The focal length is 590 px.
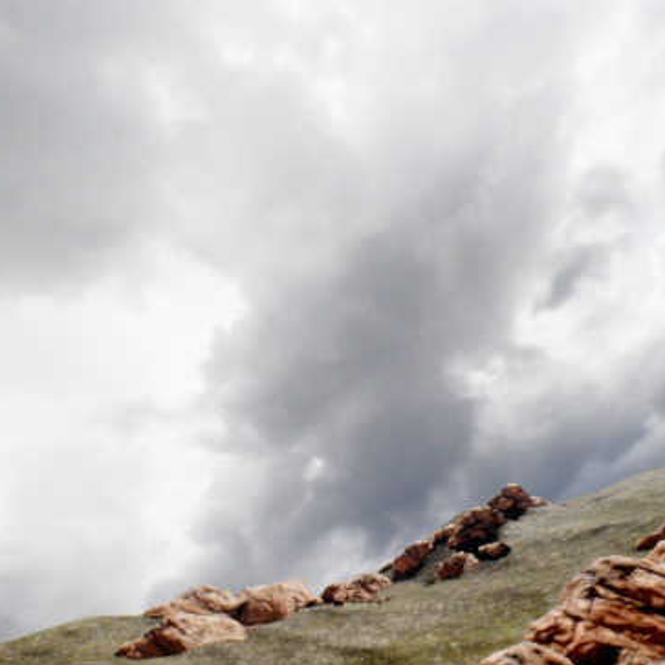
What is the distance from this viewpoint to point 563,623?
43.4 metres

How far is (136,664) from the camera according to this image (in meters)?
77.9

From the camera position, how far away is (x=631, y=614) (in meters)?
41.3

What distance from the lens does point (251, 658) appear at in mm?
71319

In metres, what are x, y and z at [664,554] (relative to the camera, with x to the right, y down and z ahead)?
(35.74, 24.12, 55.33)

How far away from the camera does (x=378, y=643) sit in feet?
210

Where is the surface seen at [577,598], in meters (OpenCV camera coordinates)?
(21.41, 23.40, 45.28)

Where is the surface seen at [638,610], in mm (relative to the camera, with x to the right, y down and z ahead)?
(24889, 22846, 41387)

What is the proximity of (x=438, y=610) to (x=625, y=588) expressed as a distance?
35.2 meters

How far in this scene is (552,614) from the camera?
4519 cm

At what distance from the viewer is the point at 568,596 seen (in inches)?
1847

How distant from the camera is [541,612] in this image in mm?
57913

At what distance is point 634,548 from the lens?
66.9 meters
